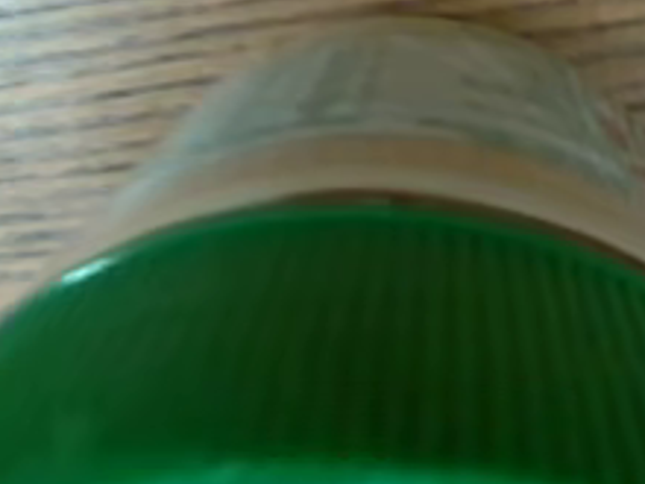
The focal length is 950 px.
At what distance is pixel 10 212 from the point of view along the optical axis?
0.419 ft

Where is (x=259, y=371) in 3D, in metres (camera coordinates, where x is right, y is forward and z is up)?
(-0.003, 0.056, -0.007)

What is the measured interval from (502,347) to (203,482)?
0.02m

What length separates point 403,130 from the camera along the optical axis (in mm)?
81

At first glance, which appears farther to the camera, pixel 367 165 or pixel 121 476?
pixel 367 165

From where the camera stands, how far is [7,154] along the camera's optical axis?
124 millimetres

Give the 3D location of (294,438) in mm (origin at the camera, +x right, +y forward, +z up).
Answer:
(-1, 51, -10)

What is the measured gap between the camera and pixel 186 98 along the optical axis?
0.389 ft

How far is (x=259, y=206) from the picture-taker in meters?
0.07

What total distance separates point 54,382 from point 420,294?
0.077ft

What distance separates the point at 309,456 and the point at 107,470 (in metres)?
0.01

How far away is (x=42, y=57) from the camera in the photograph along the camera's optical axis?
0.12 metres

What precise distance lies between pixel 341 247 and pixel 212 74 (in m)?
0.06

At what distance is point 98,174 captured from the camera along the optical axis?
0.407 ft

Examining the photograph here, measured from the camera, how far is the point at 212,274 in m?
0.07

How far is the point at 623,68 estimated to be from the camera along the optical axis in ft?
0.36

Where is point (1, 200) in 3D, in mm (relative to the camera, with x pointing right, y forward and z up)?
(-42, 127, 6)

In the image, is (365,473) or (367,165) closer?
(365,473)
